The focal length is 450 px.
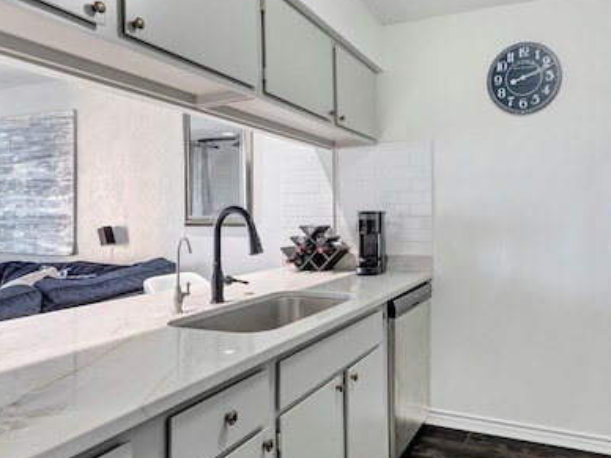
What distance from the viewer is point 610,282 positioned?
219 cm

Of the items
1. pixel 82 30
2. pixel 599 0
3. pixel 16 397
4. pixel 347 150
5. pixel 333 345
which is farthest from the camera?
pixel 347 150

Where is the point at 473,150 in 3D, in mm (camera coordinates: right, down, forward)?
(986, -461, 2525)

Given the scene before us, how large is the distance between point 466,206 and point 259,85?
1444mm

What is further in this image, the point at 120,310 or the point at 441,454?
the point at 441,454

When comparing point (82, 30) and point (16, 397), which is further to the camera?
point (82, 30)

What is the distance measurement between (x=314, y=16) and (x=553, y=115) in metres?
1.39

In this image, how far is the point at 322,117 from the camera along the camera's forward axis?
2.19 metres

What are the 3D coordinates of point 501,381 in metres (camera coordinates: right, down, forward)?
(1.13, 0.87, 2.50)

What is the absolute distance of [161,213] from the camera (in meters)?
3.55

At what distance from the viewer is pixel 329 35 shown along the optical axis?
7.34 ft

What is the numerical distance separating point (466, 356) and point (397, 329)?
0.74 m

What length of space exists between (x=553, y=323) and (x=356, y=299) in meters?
1.27

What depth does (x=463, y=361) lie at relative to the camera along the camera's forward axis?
102 inches

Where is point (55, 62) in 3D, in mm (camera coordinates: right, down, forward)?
(-663, -454, 1317)

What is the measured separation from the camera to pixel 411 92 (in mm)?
2705

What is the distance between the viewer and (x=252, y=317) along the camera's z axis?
1961 mm

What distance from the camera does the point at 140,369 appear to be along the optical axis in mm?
1085

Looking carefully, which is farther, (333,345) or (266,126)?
(266,126)

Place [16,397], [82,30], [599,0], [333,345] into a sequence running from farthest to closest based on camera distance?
[599,0] → [333,345] → [82,30] → [16,397]

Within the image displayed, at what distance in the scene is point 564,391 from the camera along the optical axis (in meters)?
2.34

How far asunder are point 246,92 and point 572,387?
7.37ft

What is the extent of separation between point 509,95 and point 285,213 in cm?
156
